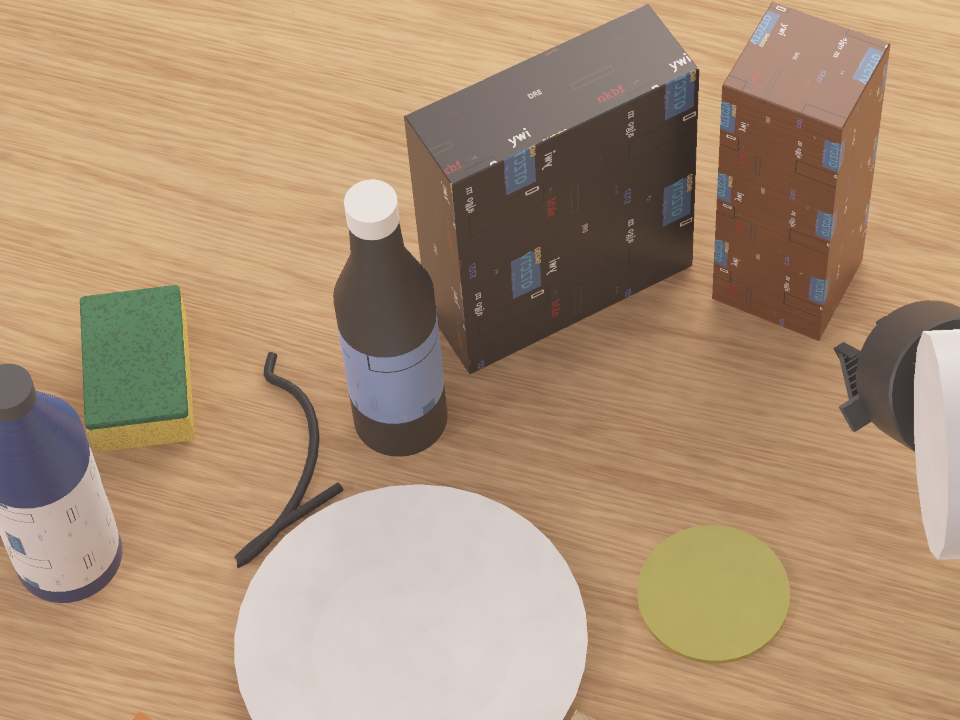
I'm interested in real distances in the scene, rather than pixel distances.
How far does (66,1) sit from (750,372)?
0.57 metres

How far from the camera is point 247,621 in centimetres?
157.5

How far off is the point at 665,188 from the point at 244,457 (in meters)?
0.31

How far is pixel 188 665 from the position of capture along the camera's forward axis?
1.58 meters

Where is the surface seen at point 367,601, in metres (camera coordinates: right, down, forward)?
(-0.068, 0.147, 1.591)

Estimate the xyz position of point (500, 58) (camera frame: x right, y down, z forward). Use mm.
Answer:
(14, -210, 1821)

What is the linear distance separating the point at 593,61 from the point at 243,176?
1.059ft

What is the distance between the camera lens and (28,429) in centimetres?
147.3

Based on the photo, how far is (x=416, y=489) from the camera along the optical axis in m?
1.62

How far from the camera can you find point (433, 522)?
161.0 cm

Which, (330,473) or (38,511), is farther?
(330,473)

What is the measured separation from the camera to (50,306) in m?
1.73

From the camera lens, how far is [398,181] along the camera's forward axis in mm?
1768

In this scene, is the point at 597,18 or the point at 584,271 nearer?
the point at 584,271

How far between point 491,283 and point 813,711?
0.32 m

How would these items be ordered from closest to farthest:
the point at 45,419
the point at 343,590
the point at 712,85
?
1. the point at 45,419
2. the point at 343,590
3. the point at 712,85

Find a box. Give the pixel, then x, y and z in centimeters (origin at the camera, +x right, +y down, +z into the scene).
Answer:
(556, 186), at (4.6, -10.4, 156.5)

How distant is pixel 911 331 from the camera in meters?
1.34
